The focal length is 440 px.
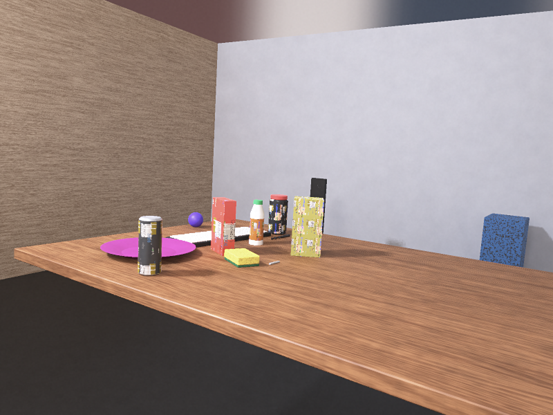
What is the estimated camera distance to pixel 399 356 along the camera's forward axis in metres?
0.68

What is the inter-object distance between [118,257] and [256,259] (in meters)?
0.36

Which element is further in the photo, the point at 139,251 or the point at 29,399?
the point at 29,399

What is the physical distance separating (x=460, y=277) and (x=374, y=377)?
2.099 ft

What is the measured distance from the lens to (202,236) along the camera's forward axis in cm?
144.1

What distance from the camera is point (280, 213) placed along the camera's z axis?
1615mm

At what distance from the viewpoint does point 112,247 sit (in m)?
1.23

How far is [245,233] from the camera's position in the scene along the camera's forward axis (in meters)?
1.53

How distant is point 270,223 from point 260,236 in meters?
0.21

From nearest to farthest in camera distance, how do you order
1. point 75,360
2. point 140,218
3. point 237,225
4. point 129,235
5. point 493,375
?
point 493,375
point 140,218
point 129,235
point 237,225
point 75,360

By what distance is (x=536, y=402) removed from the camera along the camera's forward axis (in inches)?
22.41

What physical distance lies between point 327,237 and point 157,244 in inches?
30.32

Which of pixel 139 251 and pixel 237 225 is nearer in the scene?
pixel 139 251

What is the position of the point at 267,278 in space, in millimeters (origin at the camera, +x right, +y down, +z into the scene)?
(-21, 170, 1059)

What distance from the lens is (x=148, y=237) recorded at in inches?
39.58

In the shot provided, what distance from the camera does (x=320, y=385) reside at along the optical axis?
2.26 metres

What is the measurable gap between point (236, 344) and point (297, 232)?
1.61m

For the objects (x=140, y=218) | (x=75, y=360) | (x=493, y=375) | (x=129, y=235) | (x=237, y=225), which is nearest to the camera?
(x=493, y=375)

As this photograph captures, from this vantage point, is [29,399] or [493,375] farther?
[29,399]

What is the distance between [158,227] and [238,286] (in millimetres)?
228

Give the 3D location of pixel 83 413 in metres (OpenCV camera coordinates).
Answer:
(-0.831, 0.891, 1.910)

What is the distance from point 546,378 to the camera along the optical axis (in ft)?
2.08

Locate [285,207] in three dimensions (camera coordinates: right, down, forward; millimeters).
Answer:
(34, -1, 1624)
